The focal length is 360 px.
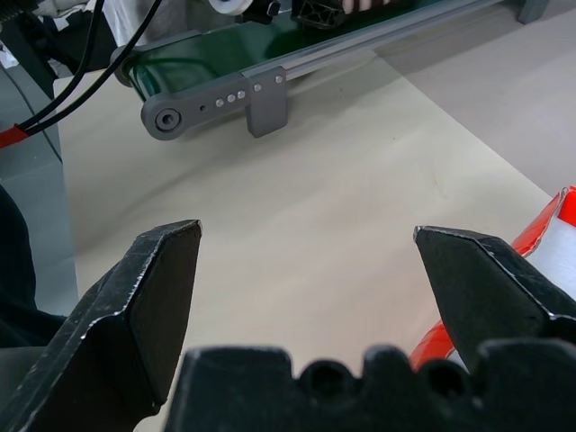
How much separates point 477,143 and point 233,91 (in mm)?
236

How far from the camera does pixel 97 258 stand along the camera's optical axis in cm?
27.2

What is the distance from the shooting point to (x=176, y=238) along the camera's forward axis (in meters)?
0.082

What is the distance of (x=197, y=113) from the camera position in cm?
28.6

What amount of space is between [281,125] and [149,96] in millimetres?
123

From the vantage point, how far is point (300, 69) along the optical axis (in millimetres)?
315

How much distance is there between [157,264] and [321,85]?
36.8 centimetres

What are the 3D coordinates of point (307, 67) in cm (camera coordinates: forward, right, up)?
(31.6, 2.2, 13.3)

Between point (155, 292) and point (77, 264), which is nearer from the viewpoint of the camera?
point (155, 292)

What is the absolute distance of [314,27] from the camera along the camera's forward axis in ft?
1.061

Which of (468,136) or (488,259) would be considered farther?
(468,136)

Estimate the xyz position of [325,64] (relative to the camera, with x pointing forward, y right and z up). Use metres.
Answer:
(0.326, 0.039, 0.140)

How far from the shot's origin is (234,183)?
1.038 feet

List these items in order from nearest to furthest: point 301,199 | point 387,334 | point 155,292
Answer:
point 155,292
point 387,334
point 301,199

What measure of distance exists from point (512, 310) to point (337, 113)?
33.0cm

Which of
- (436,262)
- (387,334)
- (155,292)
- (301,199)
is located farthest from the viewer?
(301,199)

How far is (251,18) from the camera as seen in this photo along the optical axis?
1.017 ft

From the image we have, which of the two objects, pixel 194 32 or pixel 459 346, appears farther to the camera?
pixel 194 32

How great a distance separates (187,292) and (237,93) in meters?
0.239

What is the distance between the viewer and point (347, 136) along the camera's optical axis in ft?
1.152

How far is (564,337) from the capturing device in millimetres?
59

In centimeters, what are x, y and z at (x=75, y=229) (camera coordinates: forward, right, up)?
(28.9, -17.1, -1.2)

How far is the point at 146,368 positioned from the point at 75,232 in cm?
26.8
